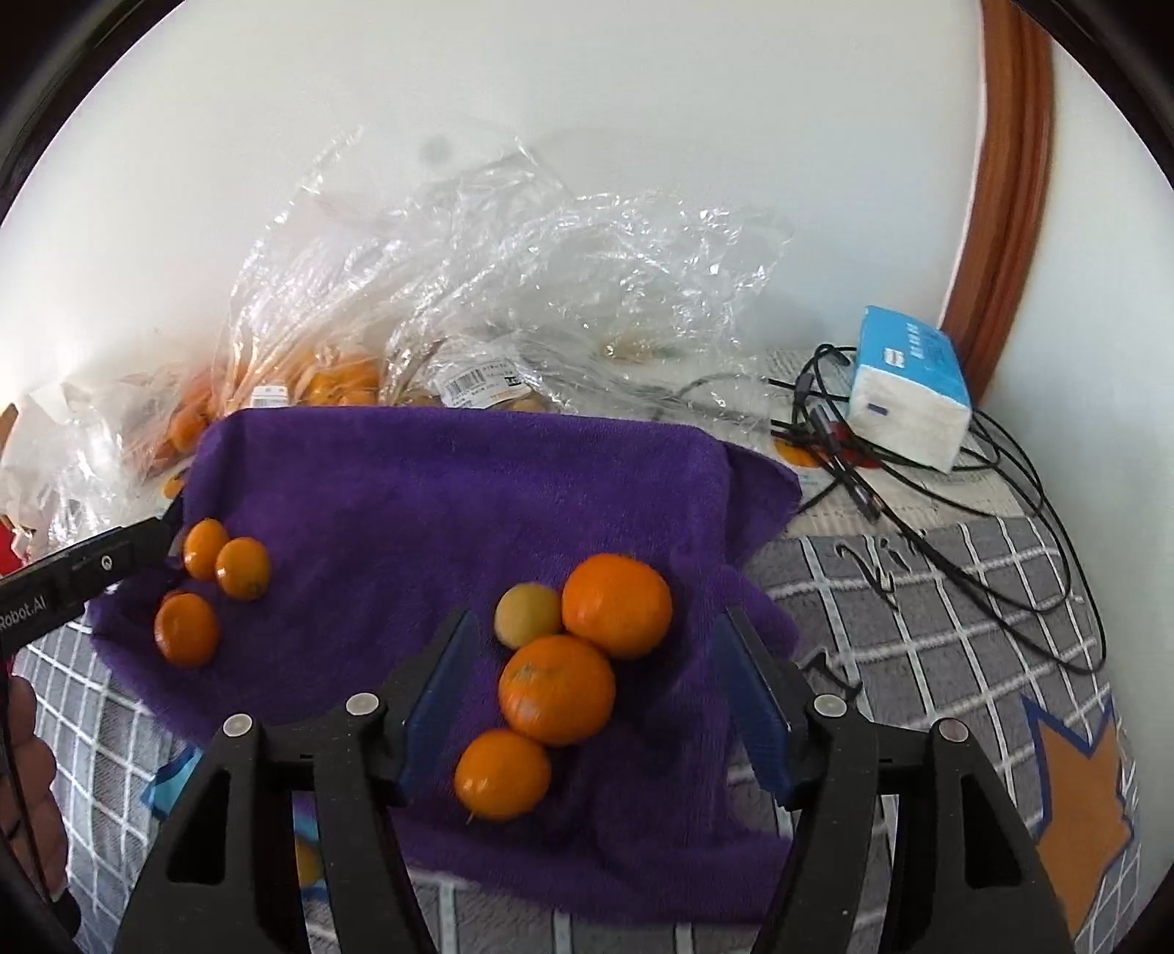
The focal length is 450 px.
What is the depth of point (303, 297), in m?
0.275
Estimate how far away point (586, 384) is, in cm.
26.2
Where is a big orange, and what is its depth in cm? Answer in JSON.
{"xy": [617, 606], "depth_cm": 15.7}
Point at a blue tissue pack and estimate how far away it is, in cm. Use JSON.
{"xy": [910, 386], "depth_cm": 23.1}
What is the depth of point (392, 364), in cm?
28.2
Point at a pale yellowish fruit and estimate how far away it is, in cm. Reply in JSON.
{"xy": [527, 613], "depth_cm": 16.8}
